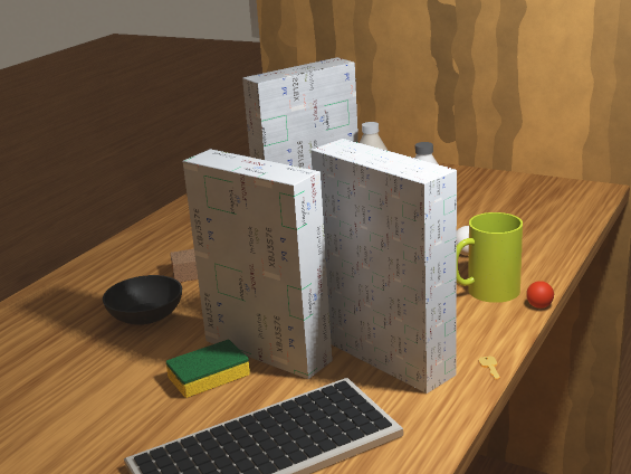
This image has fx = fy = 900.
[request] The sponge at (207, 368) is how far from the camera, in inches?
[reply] approximately 46.4 inches
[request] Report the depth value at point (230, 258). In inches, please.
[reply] approximately 47.1 inches
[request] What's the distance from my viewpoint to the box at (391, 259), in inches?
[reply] approximately 43.7 inches
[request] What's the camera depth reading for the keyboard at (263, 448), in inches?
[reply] approximately 40.8 inches
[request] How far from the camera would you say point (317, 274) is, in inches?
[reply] approximately 45.5 inches
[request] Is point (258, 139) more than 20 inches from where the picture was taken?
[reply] yep
